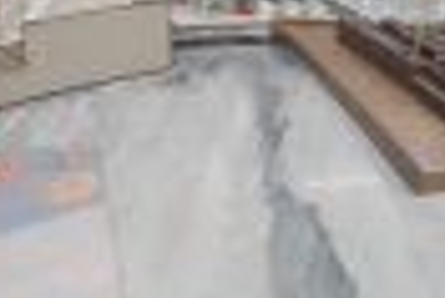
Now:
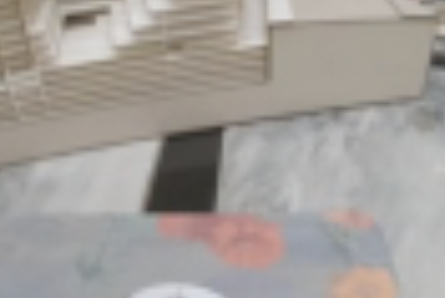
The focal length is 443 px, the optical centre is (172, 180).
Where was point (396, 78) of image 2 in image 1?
[137, 53]
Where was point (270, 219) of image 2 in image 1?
[14, 154]
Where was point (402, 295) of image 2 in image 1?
[103, 184]
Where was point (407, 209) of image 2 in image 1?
[125, 135]
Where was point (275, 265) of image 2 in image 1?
[10, 178]
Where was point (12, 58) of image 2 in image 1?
out of view
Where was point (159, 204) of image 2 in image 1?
out of view
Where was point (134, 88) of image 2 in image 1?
out of view
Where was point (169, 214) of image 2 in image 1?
out of view
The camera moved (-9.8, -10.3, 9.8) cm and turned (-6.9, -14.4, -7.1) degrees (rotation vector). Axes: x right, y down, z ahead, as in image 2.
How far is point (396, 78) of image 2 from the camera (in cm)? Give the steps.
Match in image 1: (137, 53)
Lens distortion: too large to triangulate
Depth by eye ≈ 35.4 cm
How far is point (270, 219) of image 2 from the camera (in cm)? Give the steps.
Match in image 1: (14, 154)
Lens distortion: too large to triangulate
Depth by eye ≈ 28.1 cm
